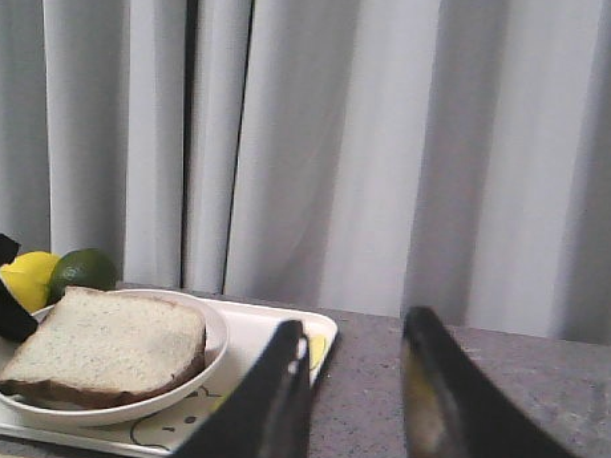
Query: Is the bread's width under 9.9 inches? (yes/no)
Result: yes
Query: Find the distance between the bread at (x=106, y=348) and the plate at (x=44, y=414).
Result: approximately 2.8 inches
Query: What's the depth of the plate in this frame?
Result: approximately 19.2 inches
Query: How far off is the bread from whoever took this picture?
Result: approximately 21.4 inches
